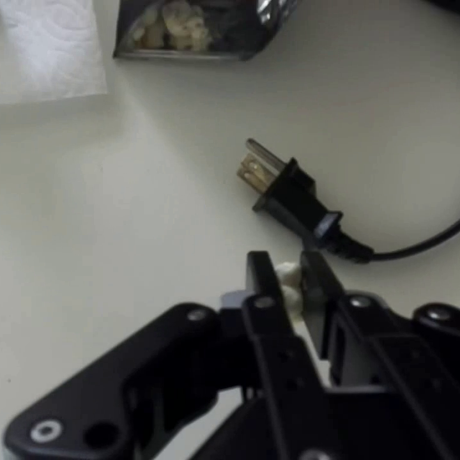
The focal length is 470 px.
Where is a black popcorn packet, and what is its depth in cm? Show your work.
Location: (170, 29)
Opposite edges: (117, 30), (278, 30)
Size in pixels = 278 - 117 = 161 px
Real size ≈ 8.0 cm
Depth = focal length * real size / size in pixels = 470 * 8.0 / 161 = 23.4 cm
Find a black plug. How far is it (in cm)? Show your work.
Location: (275, 177)
Opposite edges: (247, 154), (339, 256)
Size in pixels = sqrt((339 - 247)^2 + (256 - 154)^2) = 137 px
Real size ≈ 6.3 cm
Depth = focal length * real size / size in pixels = 470 * 6.3 / 137 = 21.6 cm
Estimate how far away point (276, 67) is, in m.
0.247
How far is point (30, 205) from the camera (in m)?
0.232
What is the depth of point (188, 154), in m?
0.237
